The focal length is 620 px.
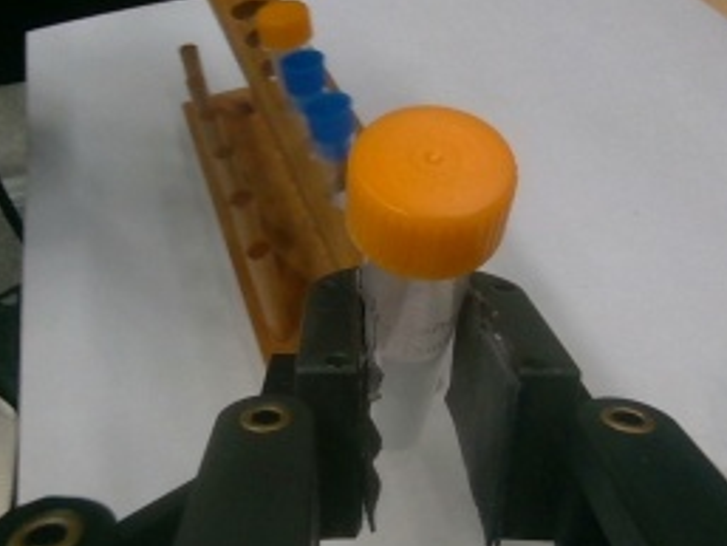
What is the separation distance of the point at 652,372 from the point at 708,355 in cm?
2.8

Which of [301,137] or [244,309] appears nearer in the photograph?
[301,137]

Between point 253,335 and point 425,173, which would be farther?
point 253,335

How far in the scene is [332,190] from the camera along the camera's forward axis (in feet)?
0.753

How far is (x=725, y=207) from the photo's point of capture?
0.336 meters

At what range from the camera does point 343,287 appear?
0.096 m

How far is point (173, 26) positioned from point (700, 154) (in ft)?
1.274

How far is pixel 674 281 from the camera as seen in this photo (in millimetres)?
305

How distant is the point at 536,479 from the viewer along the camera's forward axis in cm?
7.9

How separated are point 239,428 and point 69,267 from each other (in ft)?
0.973

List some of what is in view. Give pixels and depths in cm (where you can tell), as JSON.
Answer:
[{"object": "wooden rack", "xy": [261, 202]}, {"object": "orange cap", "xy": [431, 193], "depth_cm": 6.0}]

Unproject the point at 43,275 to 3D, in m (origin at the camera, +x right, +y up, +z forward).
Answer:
(-0.171, -0.002, 0.323)

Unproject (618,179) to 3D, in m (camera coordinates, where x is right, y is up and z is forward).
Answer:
(0.145, 0.053, 0.354)

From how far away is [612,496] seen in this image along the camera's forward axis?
0.197 feet

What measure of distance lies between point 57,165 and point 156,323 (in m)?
0.154

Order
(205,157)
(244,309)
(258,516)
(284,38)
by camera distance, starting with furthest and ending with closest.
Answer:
(205,157) → (244,309) → (284,38) → (258,516)

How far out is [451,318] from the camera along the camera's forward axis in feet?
0.295

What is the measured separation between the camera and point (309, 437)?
0.068 m
